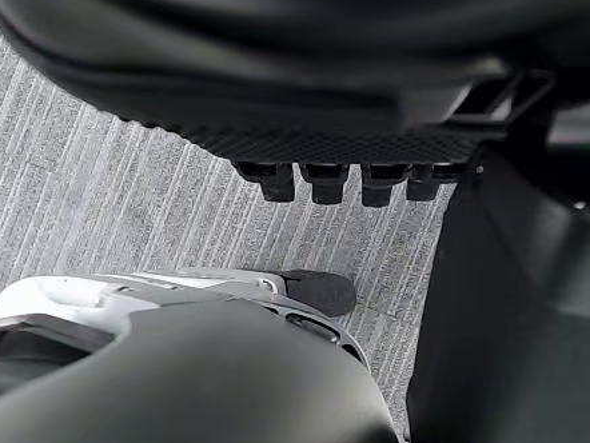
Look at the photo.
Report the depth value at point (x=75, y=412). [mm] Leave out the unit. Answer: 63
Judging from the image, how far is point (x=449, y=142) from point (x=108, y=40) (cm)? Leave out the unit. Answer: 5.1
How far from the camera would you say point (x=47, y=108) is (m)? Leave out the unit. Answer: 0.671
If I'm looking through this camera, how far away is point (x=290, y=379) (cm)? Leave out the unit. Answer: 7.6
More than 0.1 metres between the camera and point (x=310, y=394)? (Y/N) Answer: N
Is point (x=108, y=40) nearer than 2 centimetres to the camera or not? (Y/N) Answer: N
